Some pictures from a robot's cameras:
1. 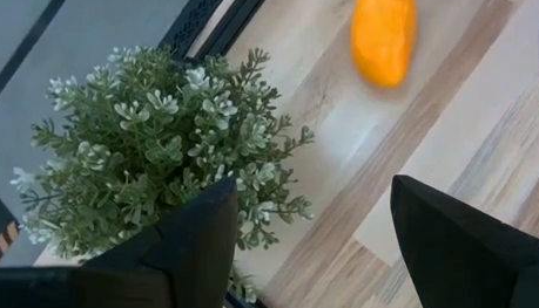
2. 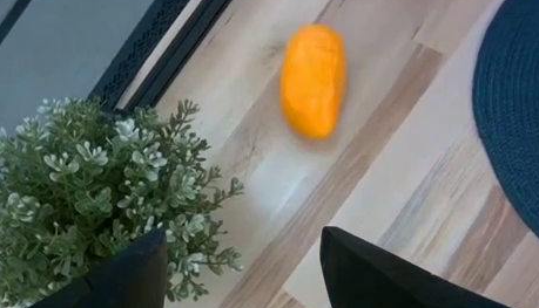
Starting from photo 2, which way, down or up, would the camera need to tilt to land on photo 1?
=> down
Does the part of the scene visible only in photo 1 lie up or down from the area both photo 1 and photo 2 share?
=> down
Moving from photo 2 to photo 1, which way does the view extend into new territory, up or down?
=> down
